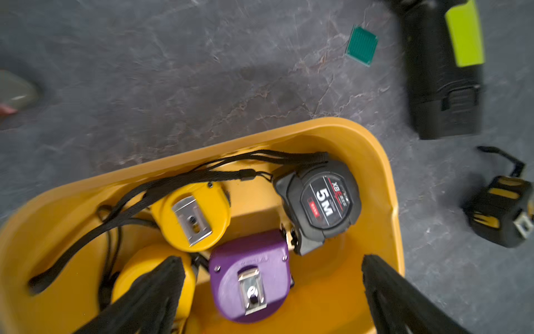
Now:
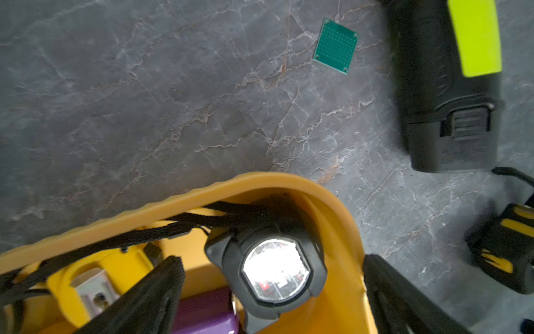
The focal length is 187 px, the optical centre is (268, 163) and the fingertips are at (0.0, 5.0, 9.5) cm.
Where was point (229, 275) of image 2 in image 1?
[292, 202]
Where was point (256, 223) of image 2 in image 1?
[312, 164]
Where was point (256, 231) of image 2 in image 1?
[313, 169]
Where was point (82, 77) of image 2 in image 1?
[180, 58]
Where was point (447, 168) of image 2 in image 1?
[447, 134]
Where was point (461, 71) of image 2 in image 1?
[455, 62]
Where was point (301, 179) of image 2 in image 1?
[352, 123]
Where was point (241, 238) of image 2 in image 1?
[302, 174]
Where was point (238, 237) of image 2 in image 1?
[299, 174]
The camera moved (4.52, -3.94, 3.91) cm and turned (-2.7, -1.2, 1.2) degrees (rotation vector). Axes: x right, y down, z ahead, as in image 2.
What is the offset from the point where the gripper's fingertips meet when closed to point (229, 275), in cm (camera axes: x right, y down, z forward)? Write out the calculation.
In image 1: (292, 202)
Lens distortion: small
Without the rotation = (292, 202) rotated by (2.7, 1.2, -1.2) degrees = (296, 192)
Shift in y = 192 - 275 = -83 px
Pixels from centre = 192 - 163 = 29 px
Depth = (focal length × move down - pixels from centre × move ahead) / shift = (187 × (-3.94) - 29 × 3.91) / (-83) = (-736.78 - 113.39) / (-83) = -850.17 / (-83) = 10.2 cm
Right of the camera ≈ -2.1 cm
Down from the camera ≈ 5.8 cm
From the fingertips = (right, down, depth) - fingertips = (-2.1, 5.8, 10.2) - (0.0, 5.0, 9.5) = (-2.1, 0.8, 0.7) cm
Between the fingers? maybe
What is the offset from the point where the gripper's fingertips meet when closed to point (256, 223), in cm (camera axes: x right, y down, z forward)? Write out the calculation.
In image 1: (312, 164)
Lens distortion: small
Without the rotation = (312, 164) rotated by (2.7, 1.2, -1.2) degrees = (316, 154)
Shift in y = 154 - 223 = -69 px
Pixels from centre = 154 - 163 = -9 px
Depth = (focal length × move down - pixels from centre × move ahead) / shift = (187 × (-3.94) - (-9) × 3.91) / (-69) = (-736.78 - (-35.19)) / (-69) = -701.59 / (-69) = 10.2 cm
Right of the camera ≈ -0.6 cm
Down from the camera ≈ 3.1 cm
From the fingertips = (right, down, depth) - fingertips = (-0.6, 3.1, 10.2) - (0.0, 5.0, 9.5) = (-0.6, -1.9, 0.7) cm
Between the fingers? maybe
